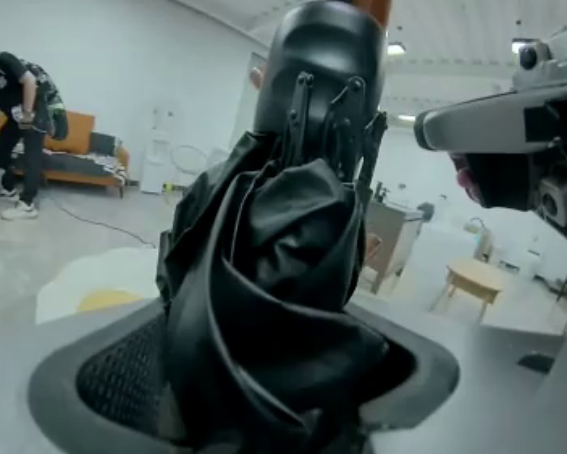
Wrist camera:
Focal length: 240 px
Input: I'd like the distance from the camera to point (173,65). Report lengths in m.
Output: 2.604 m
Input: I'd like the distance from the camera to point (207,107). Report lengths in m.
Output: 3.194 m
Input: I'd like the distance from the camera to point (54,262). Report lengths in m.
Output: 1.091 m
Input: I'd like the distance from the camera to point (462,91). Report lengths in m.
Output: 3.408 m
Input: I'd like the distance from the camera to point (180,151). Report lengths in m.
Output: 3.187 m
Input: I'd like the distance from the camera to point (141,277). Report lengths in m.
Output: 1.038 m
